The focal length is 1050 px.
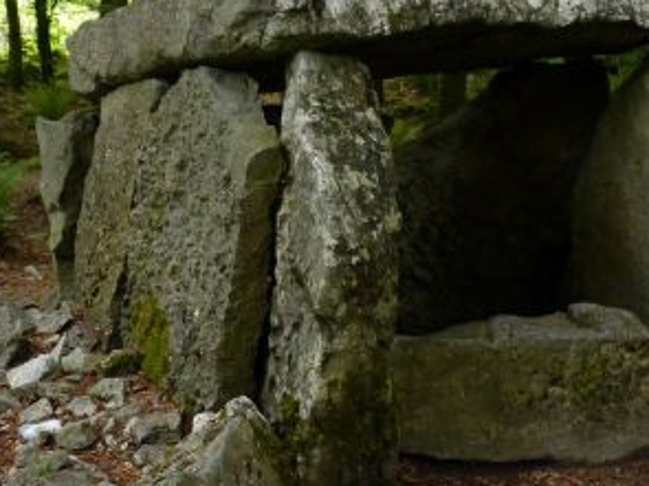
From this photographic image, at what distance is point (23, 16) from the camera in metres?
23.7

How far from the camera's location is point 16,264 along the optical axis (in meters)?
7.79

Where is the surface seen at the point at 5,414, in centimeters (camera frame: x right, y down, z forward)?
(-129, 70, 428)

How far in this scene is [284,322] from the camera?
3.74m

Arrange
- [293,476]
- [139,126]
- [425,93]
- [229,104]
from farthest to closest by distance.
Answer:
[425,93]
[139,126]
[229,104]
[293,476]

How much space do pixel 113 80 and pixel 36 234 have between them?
392 centimetres

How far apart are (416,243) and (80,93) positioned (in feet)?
6.32

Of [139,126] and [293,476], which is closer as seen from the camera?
[293,476]

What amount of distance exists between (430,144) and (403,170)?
0.36 meters

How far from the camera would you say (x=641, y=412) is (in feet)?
13.7

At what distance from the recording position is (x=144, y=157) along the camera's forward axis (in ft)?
15.5

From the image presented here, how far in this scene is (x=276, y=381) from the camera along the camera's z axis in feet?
12.3

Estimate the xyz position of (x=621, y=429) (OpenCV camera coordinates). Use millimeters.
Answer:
(1186, 747, 4148)

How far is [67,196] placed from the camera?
5.64 meters

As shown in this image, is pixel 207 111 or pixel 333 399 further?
pixel 207 111

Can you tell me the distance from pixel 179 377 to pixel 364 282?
38.5 inches

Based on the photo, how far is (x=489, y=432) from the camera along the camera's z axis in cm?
404

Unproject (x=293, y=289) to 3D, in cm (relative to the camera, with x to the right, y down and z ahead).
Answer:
(-11, 16, 370)

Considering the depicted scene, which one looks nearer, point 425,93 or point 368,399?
point 368,399

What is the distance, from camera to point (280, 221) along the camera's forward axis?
150 inches

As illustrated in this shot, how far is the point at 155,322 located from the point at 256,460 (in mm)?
1367

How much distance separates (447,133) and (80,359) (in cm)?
238

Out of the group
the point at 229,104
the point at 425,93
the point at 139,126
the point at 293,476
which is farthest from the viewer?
the point at 425,93
